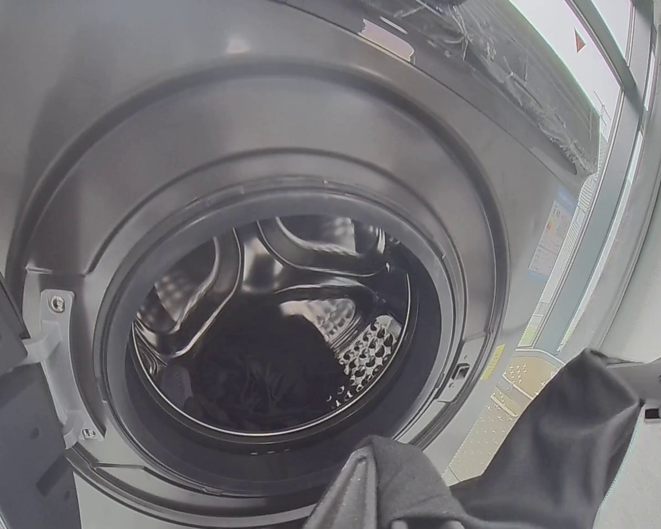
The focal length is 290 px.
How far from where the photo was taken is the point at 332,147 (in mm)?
177

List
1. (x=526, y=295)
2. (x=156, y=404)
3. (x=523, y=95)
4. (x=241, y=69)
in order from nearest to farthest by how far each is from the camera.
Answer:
(x=241, y=69) < (x=523, y=95) < (x=156, y=404) < (x=526, y=295)

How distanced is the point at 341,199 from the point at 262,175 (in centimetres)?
5.1

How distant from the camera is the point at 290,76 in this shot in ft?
0.497

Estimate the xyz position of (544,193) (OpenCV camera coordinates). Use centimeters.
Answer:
(21.8, -8.1, 24.6)

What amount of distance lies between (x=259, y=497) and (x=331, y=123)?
0.370 m

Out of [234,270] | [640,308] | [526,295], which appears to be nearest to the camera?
[526,295]

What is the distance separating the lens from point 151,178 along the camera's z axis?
14.8cm

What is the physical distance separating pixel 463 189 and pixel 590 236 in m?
1.959

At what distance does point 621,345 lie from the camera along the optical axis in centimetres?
135.2

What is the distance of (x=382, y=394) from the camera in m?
0.339

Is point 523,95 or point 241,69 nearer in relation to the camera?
point 241,69

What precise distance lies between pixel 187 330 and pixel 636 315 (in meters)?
2.511

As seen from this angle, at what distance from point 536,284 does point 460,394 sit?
173mm

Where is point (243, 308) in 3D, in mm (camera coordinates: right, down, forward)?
(-147, 72, 474)

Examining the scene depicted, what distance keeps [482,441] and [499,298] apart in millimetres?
524

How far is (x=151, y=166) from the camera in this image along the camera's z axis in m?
0.146

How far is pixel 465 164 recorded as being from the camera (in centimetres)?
20.7

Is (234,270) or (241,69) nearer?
(241,69)

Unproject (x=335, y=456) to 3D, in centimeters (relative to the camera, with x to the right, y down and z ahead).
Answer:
(0.0, 22.9, 30.0)

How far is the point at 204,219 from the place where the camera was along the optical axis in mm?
161

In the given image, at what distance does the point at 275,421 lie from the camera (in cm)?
37.0

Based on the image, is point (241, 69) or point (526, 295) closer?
point (241, 69)
